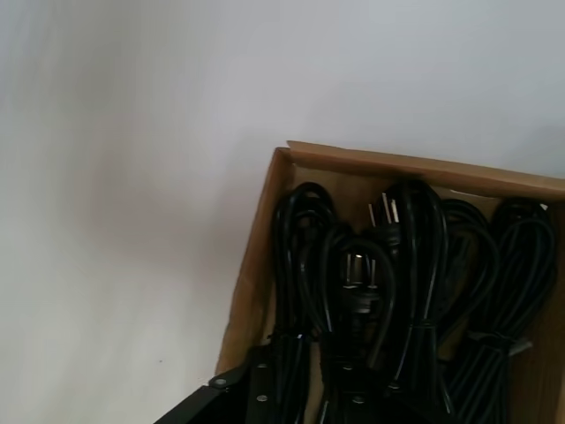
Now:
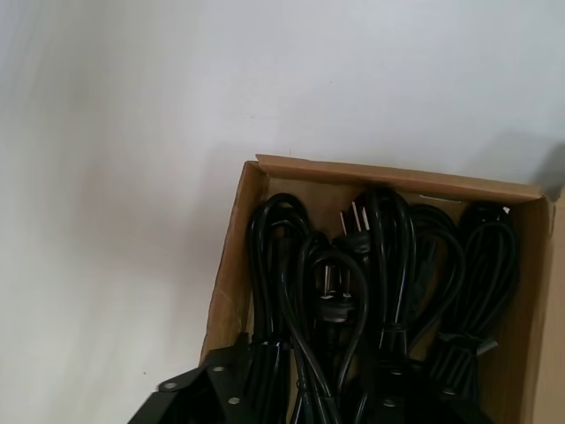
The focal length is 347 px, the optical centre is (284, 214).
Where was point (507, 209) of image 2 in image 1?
[544, 206]
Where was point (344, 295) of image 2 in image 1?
[369, 286]
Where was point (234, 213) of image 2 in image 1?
[262, 199]
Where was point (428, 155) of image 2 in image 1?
[460, 150]
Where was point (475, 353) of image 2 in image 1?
[507, 354]
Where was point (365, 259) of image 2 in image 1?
[394, 251]
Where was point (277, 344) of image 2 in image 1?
[299, 336]
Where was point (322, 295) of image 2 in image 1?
[345, 285]
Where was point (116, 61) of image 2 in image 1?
[145, 45]
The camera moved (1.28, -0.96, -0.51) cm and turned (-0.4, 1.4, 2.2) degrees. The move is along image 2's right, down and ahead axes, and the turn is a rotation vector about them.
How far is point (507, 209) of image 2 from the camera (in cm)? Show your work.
In image 1: (544, 206)
Lens distortion: small
With the camera's turn undone = (544, 206) rotated by (0.4, -1.4, -2.2) degrees = (531, 194)
Disparity in x = 531 - 507 = 24 px
Pixels from centre = 531 - 284 = 247 px
Depth = (focal length · move right - pixels from centre · move ahead) / disparity = (347 · 1.28 - 247 · (-0.51)) / 24 = (444.16 - (-125.97)) / 24 = 570.13 / 24 = 23.8 cm
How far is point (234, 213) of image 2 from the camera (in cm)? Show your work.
In image 1: (262, 199)
Lens distortion: small
With the camera's turn undone = (262, 199) rotated by (0.4, -1.4, -2.2) degrees = (253, 198)
Disparity in x = 253 - 234 = 19 px
Pixels from centre = 253 - 284 = -31 px
Depth = (focal length · move right - pixels from centre · move ahead) / disparity = (347 · 1.28 - (-31) · (-0.51)) / 19 = (444.16 - 15.81) / 19 = 428.35 / 19 = 22.5 cm
